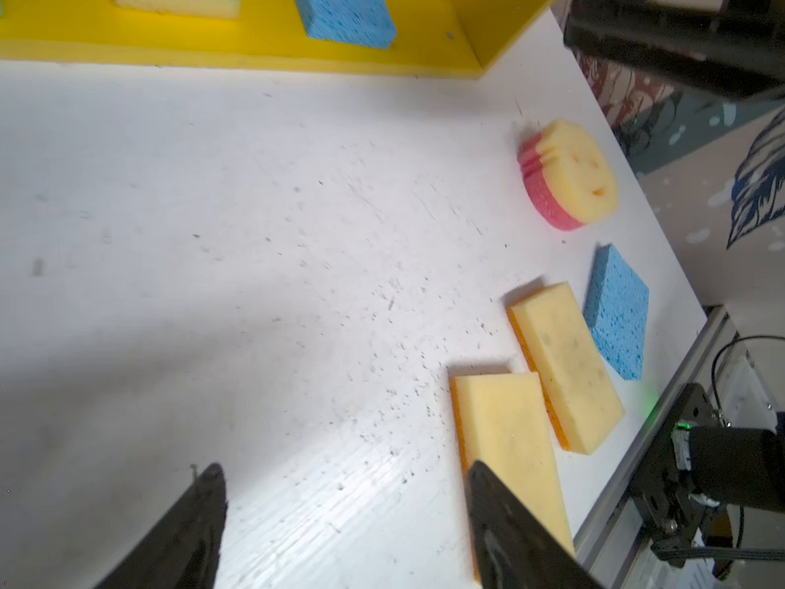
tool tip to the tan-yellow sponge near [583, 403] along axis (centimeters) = 13.2
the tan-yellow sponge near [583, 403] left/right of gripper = right
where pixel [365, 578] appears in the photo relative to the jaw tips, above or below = below
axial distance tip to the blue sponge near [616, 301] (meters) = 0.236
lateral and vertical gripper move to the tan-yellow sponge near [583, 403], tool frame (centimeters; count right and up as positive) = [18.9, -10.6]
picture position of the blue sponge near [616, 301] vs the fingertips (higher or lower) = higher
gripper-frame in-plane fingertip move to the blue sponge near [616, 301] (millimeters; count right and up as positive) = [281, -78]
